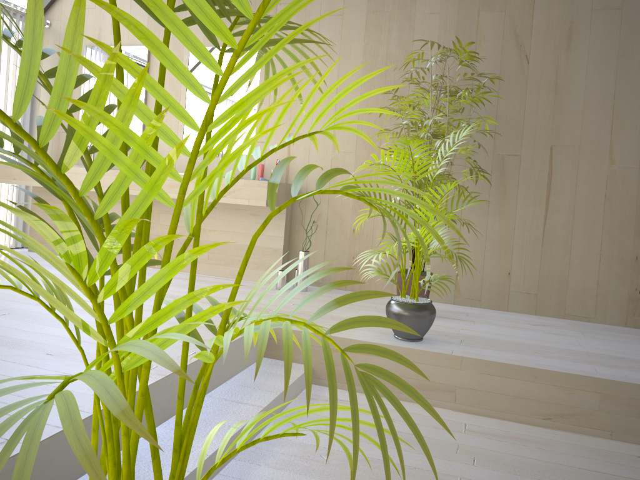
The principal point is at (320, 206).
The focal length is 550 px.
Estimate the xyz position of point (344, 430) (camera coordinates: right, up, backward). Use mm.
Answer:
(104, -937, -2320)

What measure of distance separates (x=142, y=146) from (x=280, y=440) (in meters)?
1.88

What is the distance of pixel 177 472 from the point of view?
28.7 inches

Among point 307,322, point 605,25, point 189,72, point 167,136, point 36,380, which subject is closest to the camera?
point 189,72

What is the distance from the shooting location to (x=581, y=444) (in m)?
2.36

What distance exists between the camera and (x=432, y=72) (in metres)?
4.00

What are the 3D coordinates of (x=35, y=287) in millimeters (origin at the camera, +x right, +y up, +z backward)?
(-305, -86, -593)

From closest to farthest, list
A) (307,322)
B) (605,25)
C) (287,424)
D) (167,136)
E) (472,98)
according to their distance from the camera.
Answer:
(167,136)
(307,322)
(287,424)
(472,98)
(605,25)

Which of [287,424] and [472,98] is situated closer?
[287,424]

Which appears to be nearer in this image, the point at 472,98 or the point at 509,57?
the point at 472,98

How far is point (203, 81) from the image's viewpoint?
4557 mm

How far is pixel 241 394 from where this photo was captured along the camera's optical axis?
2377mm

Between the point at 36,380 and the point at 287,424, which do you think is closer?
the point at 36,380

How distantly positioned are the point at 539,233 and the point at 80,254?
3.71 metres

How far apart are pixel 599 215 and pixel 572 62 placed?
1044 mm

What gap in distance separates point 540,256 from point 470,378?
1.49m

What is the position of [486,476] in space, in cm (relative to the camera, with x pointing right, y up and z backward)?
(61, -98, -202)

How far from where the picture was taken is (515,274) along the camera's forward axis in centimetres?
384

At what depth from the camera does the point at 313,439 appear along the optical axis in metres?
2.21

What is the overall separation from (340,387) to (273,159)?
6.82 ft

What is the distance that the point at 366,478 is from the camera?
1.94 meters

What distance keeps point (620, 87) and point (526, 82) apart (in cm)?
59

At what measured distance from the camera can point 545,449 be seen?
2290 millimetres
